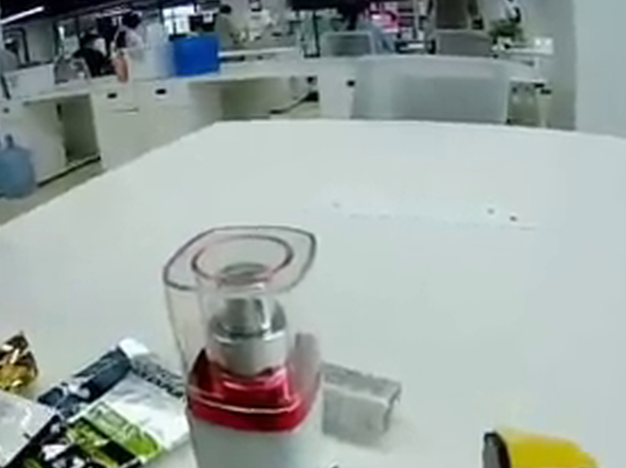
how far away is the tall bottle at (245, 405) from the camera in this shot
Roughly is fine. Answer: About 13 cm from the camera.
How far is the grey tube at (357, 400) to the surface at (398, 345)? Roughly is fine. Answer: It comes to 9 cm.
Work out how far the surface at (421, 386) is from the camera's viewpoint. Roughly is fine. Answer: Maybe 31 cm.
